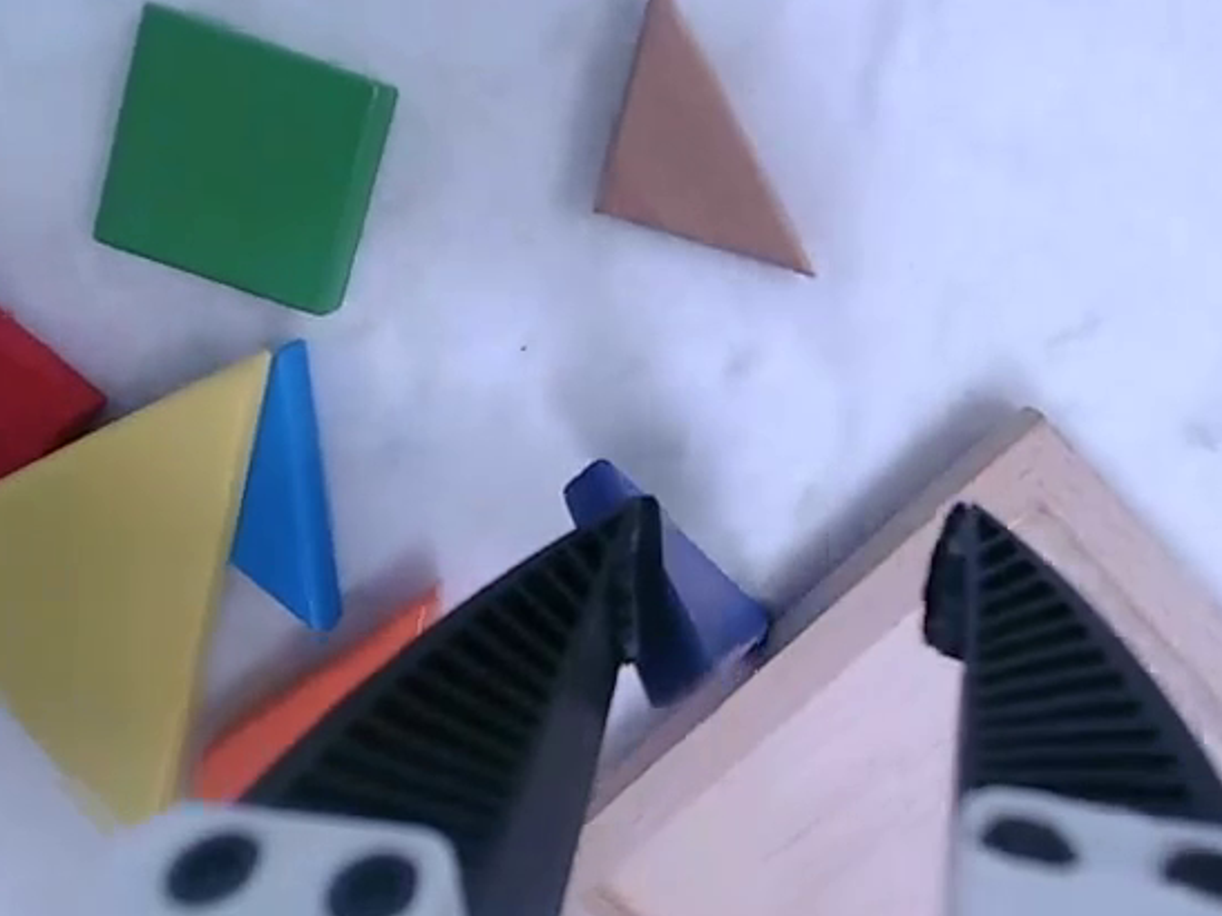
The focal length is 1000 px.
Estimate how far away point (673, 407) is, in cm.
15.8
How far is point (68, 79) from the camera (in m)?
0.144
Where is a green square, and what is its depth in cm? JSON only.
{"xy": [244, 157], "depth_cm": 14.1}
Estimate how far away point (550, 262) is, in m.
0.152
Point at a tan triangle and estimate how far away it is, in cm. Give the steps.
Position in the image: (689, 153)
Opposite edges: (595, 196), (738, 122)
Size in the image = √((738 − 595)² + (196 − 122)²) = 161 px
Real size ≈ 2.3 cm
Distance = focal length × real size ÷ size in the image = 1000 × 2.3 ÷ 161 = 14.3 cm
